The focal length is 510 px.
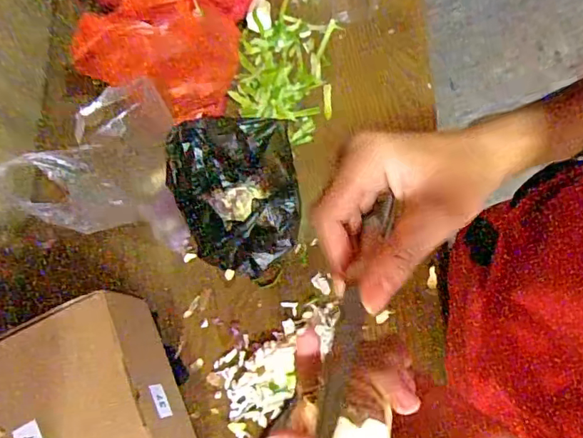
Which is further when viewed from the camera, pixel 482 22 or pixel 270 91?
pixel 482 22

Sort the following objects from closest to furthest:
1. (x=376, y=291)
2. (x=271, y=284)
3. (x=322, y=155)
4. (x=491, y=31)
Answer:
(x=376, y=291) → (x=271, y=284) → (x=322, y=155) → (x=491, y=31)

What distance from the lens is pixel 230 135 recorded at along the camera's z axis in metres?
0.654

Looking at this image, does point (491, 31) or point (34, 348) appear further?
point (491, 31)

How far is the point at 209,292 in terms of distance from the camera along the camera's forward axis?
724 millimetres

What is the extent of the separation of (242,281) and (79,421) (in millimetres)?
252

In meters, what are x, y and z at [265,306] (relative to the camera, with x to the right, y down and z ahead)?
(-0.033, 0.119, 0.704)

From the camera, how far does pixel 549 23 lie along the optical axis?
5.205ft

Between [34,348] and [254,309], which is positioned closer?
[34,348]

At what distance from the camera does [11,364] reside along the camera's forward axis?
2.075 ft

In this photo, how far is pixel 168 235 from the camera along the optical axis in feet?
2.430

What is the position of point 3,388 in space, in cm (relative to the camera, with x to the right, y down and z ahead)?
(-32.7, 19.6, 63.0)

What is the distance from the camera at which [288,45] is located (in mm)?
832

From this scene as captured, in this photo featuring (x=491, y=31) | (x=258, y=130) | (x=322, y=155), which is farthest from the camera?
(x=491, y=31)

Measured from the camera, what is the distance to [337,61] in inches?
32.81

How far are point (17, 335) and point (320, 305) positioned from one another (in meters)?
0.356

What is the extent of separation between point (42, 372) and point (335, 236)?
1.621ft

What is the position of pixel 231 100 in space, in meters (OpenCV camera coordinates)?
(-0.086, -0.176, 0.815)

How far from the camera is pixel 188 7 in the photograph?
2.358ft

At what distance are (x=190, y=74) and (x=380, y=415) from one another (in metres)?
0.611

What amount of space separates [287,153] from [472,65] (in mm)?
1153

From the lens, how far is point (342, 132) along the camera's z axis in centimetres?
80.0

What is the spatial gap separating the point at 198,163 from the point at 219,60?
18.8cm
